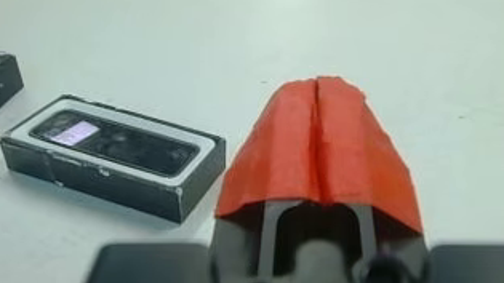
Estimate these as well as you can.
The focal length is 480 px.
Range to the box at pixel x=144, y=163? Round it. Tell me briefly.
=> The distance between the lens and the box at pixel x=144, y=163 is 10 in.
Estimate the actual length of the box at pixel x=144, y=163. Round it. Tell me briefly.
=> Tip to tip, the box at pixel x=144, y=163 measures about 4 in.
